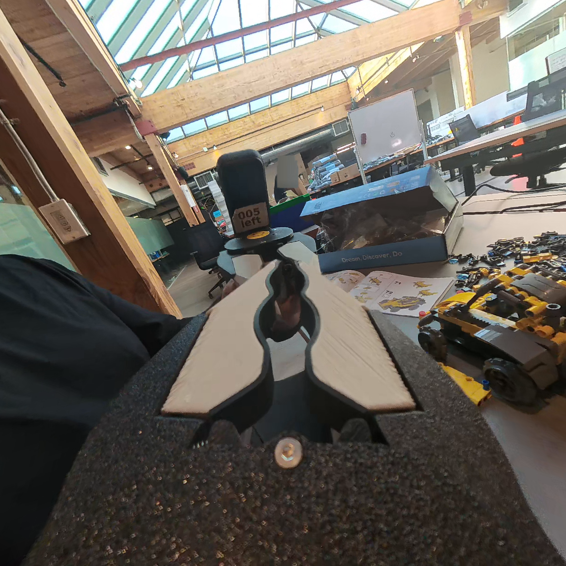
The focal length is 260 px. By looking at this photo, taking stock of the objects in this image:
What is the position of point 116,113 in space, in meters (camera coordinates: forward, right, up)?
(4.454, -2.764, 2.812)

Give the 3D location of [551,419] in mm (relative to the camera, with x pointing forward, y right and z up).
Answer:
(193, 214, -108)

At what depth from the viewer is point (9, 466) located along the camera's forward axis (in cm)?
18.6

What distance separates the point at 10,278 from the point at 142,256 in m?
0.73

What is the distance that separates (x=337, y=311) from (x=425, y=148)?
4.06 meters

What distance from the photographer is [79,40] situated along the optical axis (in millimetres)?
2984

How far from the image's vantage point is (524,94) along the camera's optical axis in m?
3.64

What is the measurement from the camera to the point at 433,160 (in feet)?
7.36

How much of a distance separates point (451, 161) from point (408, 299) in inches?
94.03

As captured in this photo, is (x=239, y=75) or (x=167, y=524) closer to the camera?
(x=167, y=524)

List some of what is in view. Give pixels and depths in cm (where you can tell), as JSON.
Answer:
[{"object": "open blue box", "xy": [381, 222], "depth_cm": 62.5}, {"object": "wooden post", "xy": [67, 149], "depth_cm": 80.4}, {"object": "small black pin", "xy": [287, 271]}, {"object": "instruction booklet", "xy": [399, 291], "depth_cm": 46.0}]

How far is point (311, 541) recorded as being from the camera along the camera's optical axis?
0.04 metres

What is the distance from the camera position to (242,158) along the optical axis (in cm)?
24.3

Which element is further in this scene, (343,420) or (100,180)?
(100,180)

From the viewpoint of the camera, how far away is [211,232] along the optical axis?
13.042 ft

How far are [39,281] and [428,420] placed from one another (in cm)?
43.2

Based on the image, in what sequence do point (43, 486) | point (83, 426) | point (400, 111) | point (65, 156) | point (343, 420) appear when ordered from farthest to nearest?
point (400, 111)
point (65, 156)
point (83, 426)
point (43, 486)
point (343, 420)

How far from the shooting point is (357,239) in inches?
25.57
